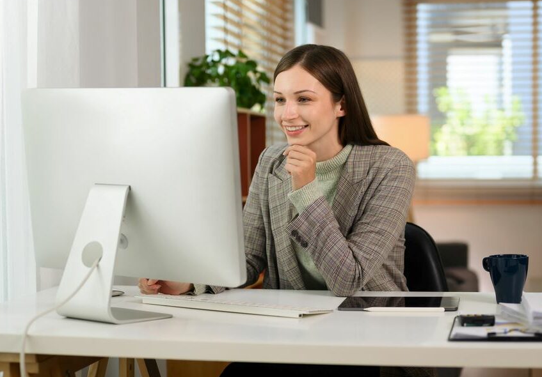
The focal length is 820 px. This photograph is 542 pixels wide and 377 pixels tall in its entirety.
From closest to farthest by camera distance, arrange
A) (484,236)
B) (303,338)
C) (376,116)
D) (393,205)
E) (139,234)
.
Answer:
(303,338), (139,234), (393,205), (376,116), (484,236)

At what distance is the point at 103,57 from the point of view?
86.1 inches

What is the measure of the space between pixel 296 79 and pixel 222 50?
1.84m

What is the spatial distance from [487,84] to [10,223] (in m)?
4.60

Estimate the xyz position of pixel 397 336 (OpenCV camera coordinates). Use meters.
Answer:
(0.19, 0.22, 1.23)

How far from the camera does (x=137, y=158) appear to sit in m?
1.41

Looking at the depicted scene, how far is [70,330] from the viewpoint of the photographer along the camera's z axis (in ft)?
4.35

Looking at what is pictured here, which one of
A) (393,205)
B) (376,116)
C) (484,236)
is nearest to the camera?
(393,205)

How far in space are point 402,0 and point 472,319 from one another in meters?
4.93

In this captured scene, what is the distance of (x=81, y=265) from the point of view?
4.69 ft

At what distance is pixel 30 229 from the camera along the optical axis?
1835mm

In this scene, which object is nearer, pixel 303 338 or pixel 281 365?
pixel 303 338

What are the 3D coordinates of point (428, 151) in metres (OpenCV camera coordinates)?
(0.94, -0.22, 4.91)

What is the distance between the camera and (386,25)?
5.97 m

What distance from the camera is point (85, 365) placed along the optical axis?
1.49m

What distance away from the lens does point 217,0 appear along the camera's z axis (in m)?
3.82

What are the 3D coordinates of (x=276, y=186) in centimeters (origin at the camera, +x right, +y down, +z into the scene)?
(1, -1, 186)

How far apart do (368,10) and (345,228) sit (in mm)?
4417

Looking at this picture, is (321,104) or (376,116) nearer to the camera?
(321,104)

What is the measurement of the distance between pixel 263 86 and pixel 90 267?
3115mm

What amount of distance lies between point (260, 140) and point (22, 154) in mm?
1774

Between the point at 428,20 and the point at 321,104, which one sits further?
the point at 428,20

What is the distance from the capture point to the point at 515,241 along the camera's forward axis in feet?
19.0
